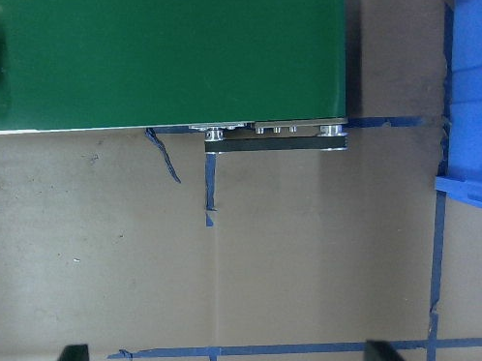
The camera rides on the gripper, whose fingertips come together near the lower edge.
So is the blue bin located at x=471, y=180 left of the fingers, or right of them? Right.
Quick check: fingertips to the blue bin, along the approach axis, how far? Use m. About 0.249 meters.
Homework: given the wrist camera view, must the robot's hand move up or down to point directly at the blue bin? Up.
